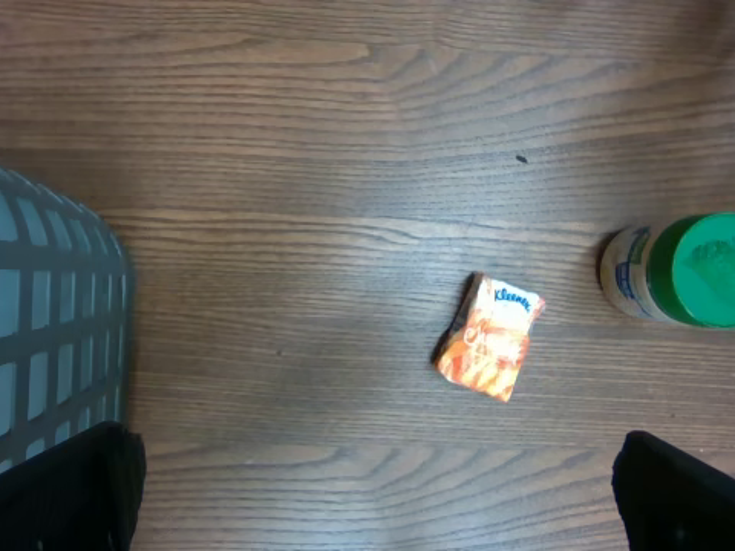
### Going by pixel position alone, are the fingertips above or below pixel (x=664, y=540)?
above

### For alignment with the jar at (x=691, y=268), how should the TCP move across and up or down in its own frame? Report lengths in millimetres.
right by 177mm and down by 45mm

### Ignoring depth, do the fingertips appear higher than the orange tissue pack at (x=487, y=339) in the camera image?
no

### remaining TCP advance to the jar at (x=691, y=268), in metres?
0.179m

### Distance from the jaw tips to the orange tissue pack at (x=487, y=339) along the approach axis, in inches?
8.0in

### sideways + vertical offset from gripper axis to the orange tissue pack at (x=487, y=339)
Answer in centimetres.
right by 7.4cm and down by 10.7cm

